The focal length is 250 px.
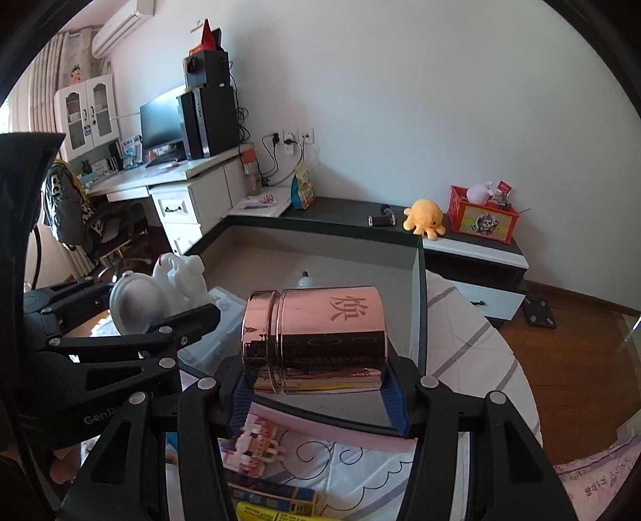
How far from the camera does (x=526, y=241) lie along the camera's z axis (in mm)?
1060

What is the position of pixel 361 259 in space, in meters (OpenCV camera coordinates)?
(0.062, -0.021, 0.331)

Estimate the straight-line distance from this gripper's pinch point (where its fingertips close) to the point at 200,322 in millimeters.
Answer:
70

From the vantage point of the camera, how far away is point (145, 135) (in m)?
1.210

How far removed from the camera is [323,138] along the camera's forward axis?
1.140 m

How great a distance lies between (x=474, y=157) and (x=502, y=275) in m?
0.593

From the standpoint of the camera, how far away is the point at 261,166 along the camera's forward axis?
4.307ft

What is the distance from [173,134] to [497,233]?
6.168 feet

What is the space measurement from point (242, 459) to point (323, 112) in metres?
1.320

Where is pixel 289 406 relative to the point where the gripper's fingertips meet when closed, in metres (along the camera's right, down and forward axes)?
(-0.018, 0.046, 0.010)

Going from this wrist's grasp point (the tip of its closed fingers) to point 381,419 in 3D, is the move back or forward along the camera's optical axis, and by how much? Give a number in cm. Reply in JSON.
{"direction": "forward", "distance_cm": 4.3}

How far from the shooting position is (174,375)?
81 mm

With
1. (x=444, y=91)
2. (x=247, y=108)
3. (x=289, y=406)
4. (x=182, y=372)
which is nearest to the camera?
(x=289, y=406)

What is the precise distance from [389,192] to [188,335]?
127.8cm

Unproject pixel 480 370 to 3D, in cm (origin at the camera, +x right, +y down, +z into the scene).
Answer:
(16.4, 9.5, 19.2)

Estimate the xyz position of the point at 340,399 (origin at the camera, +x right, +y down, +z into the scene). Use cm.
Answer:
(2.1, 10.6, 19.0)

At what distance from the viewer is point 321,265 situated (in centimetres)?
33.4

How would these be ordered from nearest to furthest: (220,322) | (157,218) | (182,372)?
(182,372) → (220,322) → (157,218)

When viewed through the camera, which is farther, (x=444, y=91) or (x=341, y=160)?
(x=341, y=160)

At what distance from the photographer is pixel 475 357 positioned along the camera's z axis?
205mm

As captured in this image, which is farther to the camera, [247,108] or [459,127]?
[247,108]

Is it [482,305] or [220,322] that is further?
[482,305]

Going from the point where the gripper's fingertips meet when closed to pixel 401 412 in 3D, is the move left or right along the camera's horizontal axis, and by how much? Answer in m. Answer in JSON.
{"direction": "right", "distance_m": 0.026}

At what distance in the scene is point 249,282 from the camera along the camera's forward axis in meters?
0.312

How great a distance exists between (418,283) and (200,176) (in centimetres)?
105.5

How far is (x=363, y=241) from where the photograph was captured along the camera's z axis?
31.5cm

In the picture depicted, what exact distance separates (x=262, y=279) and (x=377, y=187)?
1.092 metres
